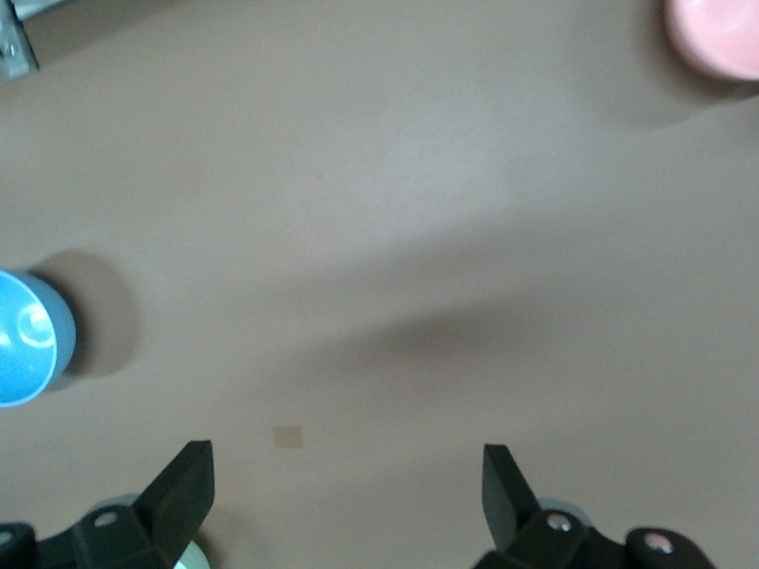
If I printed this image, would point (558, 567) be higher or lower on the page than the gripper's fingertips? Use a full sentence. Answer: Point (558, 567) is lower in the image.
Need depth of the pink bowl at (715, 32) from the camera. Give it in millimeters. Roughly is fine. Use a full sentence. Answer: Relative to the camera, the pink bowl at (715, 32) sits at a depth of 355 millimeters.
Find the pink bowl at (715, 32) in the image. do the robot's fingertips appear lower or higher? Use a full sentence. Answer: In the image, the robot's fingertips appear lower than the pink bowl at (715, 32).
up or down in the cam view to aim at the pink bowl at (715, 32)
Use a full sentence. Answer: Pointing the TCP at the pink bowl at (715, 32) means moving it in the image up.
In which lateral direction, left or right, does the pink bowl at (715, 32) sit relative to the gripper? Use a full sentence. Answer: In this image, the pink bowl at (715, 32) sits on the gripper's right.
